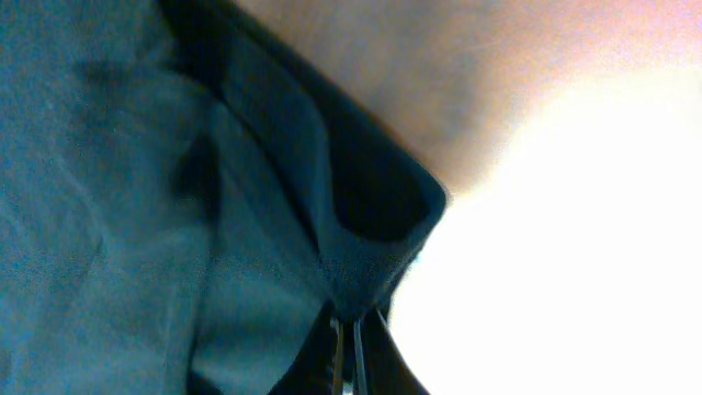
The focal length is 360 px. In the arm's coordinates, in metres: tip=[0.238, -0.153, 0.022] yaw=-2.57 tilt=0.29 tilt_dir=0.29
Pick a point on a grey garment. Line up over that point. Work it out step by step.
Grey garment: at (296, 254)
Spot straight below the gripper: (371, 269)
Error right in the picture: about -0.028 m
Error up in the picture: about 0.001 m
Picture right, in the arm's axes = (cos(yaw), sin(yaw)) = (cos(-2.57), sin(-2.57)) = (-0.841, -0.541)
Picture up, in the arm's axes = (-sin(yaw), cos(yaw)) = (0.541, -0.841)
Move = error right * picture right + error up * picture up = -0.028 * (-0.841, -0.541) + 0.001 * (0.541, -0.841) = (0.024, 0.014) m
Target = tip + move = (0.238, -0.153) + (0.024, 0.014) = (0.262, -0.139) m
Length of the move = sqrt(0.024^2 + 0.014^2) = 0.028 m
Lined up before the move (within 0.02 m)? 0.028 >= 0.02, so no
